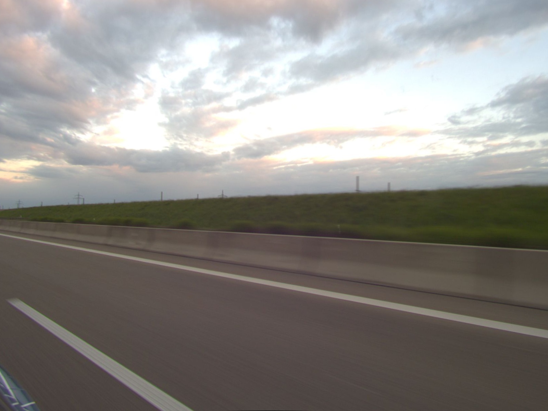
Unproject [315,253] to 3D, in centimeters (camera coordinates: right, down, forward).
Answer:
(93, 104, 761)

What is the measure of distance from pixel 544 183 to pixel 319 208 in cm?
1902

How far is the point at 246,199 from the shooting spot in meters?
48.0

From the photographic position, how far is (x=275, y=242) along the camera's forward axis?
27.6 feet

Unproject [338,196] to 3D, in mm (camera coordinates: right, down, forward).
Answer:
(7061, -914, 37434)

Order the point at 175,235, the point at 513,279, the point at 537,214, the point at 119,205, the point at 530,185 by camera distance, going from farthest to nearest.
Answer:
1. the point at 119,205
2. the point at 530,185
3. the point at 537,214
4. the point at 175,235
5. the point at 513,279

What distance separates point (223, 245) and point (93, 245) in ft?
28.4

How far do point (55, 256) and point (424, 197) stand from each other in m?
28.8

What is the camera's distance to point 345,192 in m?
37.7

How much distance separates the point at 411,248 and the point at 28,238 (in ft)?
75.8

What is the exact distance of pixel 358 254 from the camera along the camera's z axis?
22.9ft

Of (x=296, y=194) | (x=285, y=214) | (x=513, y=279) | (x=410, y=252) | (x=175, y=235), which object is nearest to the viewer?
(x=513, y=279)

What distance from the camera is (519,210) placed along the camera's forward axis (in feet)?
82.0

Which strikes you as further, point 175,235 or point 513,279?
point 175,235

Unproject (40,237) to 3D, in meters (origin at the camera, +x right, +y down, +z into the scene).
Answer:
(-14.13, 1.88, 20.54)

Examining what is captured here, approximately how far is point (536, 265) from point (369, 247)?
2.61 metres

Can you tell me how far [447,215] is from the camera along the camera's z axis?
2707 cm

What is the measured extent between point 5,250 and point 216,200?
38.5 metres

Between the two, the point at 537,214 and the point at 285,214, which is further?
the point at 285,214

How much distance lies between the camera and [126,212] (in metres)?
65.7

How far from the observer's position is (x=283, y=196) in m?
45.1

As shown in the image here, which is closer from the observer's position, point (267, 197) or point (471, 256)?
point (471, 256)

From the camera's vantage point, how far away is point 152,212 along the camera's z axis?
59.2m
